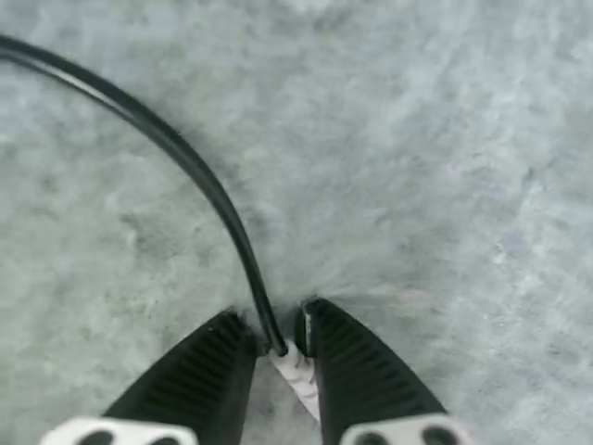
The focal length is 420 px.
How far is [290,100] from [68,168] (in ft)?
0.173

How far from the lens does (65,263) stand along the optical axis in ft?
0.349

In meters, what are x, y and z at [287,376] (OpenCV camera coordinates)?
(-0.005, 0.045, 0.123)

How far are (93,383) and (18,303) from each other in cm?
3.3

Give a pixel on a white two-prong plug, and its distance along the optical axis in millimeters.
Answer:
[295, 366], 122 millimeters

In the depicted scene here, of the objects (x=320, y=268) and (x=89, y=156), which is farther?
(x=320, y=268)

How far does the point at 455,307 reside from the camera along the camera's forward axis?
0.448ft

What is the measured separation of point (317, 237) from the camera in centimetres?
11.4

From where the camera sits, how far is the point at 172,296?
0.381 feet

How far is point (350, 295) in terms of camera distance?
126 mm

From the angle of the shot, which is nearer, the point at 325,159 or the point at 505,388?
the point at 325,159

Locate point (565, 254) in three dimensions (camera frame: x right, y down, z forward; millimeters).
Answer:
(83, 10, 134)

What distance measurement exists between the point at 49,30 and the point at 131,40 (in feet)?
0.050

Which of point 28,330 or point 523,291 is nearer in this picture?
point 28,330

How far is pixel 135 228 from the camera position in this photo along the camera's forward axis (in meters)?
0.105

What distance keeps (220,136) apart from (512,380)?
143mm

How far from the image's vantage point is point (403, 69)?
0.097 m

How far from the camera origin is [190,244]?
0.360ft
